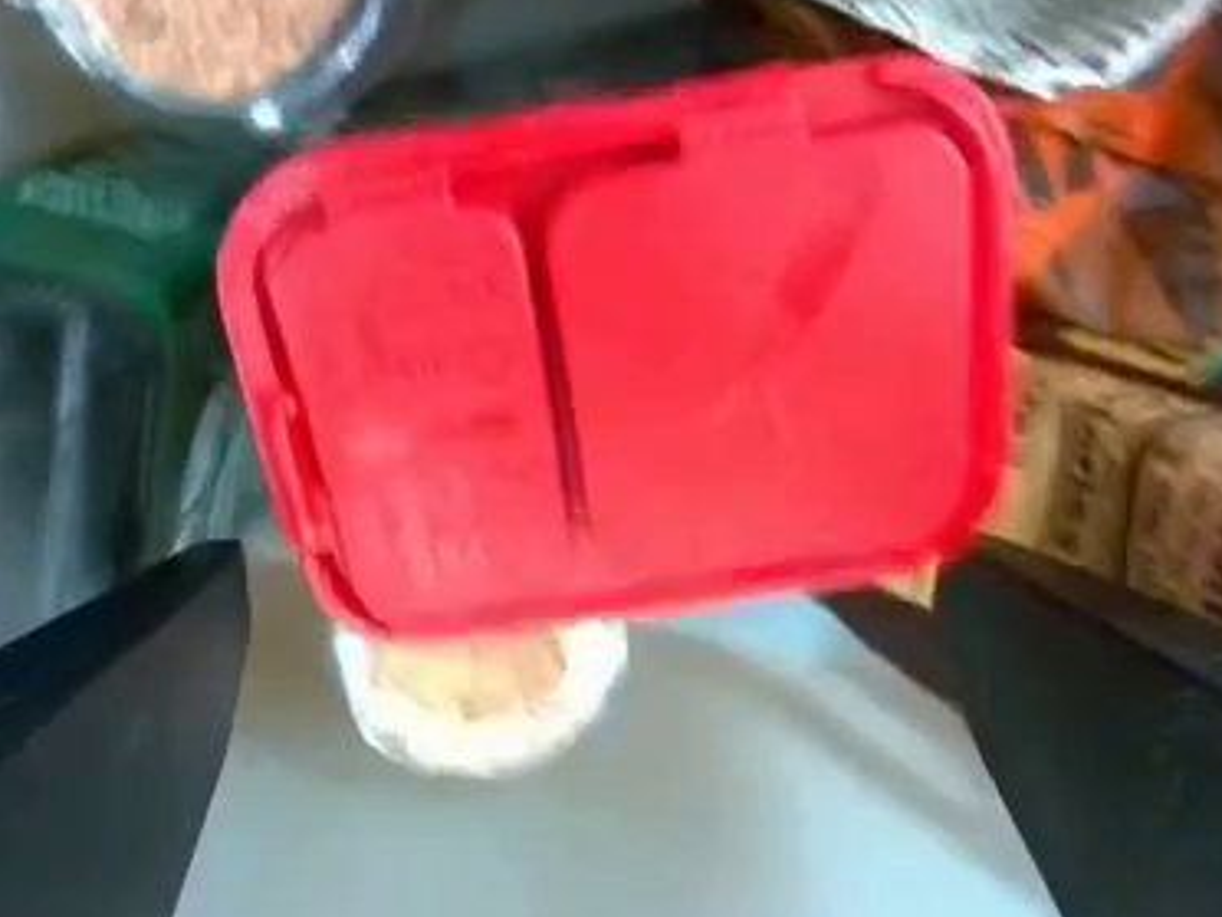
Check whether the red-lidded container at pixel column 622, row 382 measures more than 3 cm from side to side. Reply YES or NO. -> YES
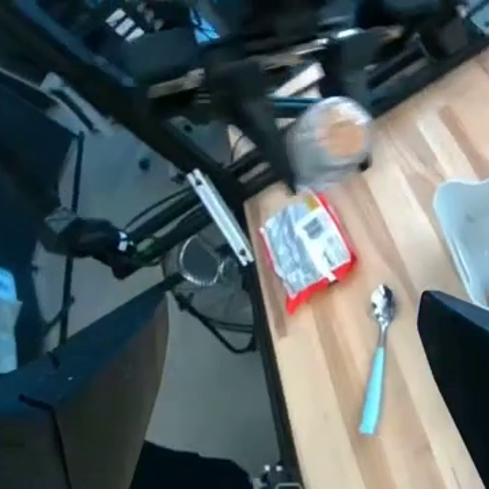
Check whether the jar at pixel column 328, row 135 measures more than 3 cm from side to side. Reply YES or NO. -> YES
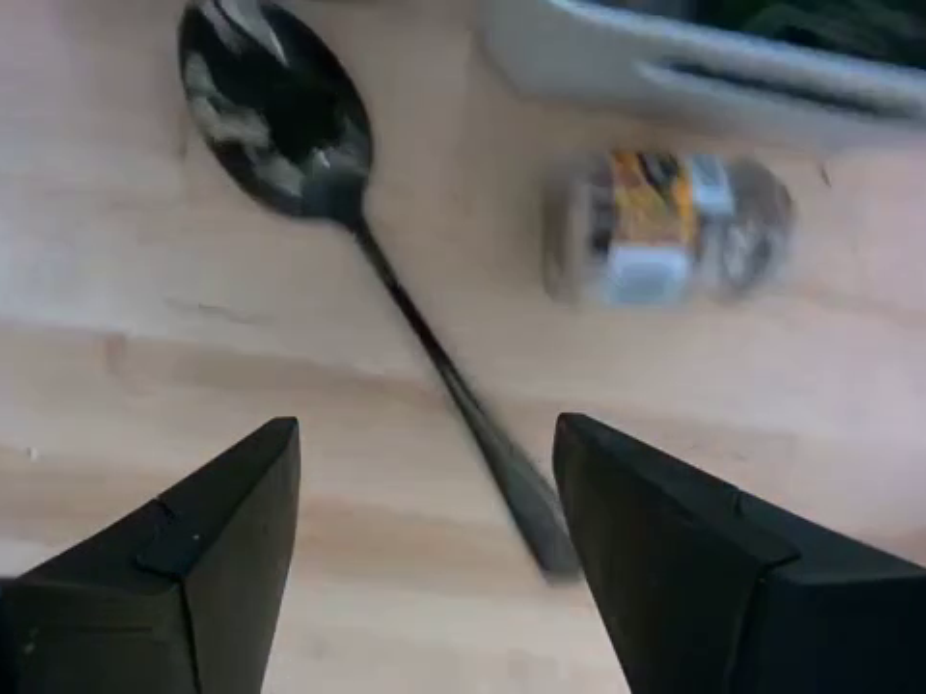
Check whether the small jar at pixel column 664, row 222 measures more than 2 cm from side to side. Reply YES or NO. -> YES
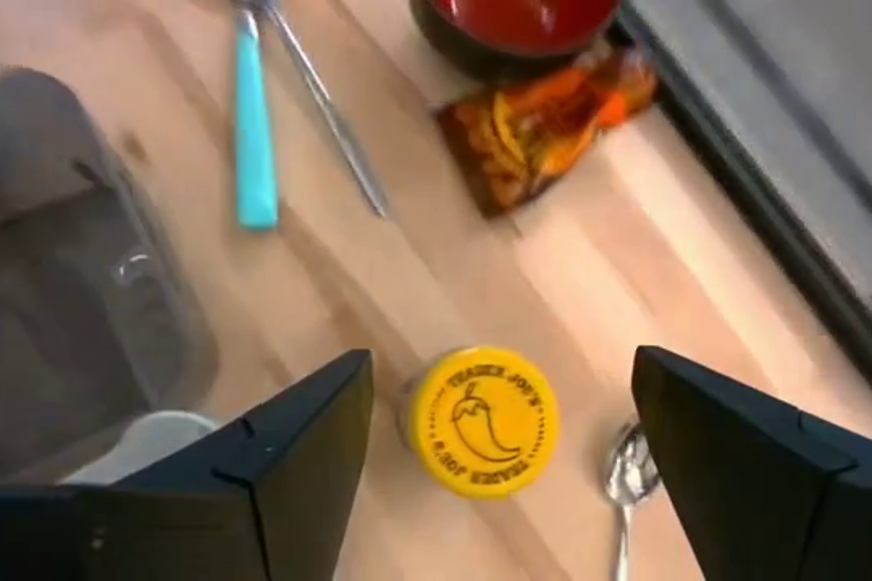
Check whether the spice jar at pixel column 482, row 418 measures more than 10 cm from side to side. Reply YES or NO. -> NO
